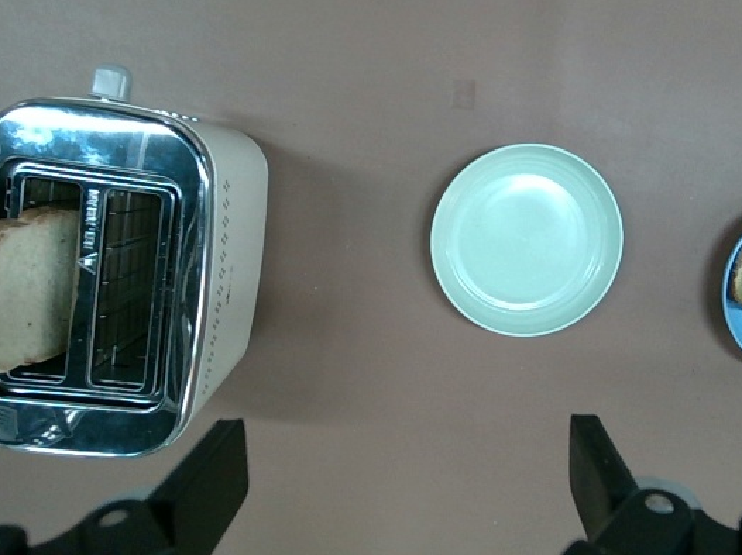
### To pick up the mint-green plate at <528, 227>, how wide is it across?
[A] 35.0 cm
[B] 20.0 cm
B

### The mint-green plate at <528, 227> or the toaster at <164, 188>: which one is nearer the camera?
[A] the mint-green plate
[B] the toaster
B

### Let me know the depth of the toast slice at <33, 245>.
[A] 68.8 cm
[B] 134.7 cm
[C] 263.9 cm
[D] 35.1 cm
D

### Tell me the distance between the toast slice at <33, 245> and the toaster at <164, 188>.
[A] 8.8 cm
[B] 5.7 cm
A

